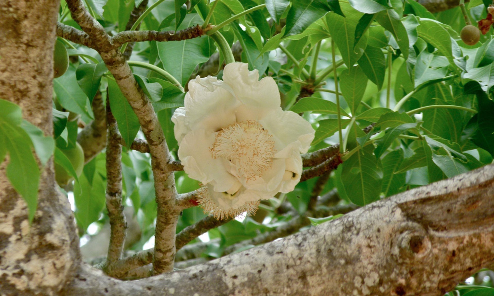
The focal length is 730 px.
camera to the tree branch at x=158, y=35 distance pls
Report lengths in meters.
I'd say 0.706 meters.
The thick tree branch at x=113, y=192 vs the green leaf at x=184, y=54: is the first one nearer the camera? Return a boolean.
false
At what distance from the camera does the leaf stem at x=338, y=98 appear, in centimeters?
About 80.2 centimeters from the camera.
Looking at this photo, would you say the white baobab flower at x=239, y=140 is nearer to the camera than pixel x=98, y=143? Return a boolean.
true
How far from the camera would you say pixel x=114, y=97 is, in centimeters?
Close to 78.0 centimeters.
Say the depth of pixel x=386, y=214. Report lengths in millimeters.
About 620 millimeters from the camera.
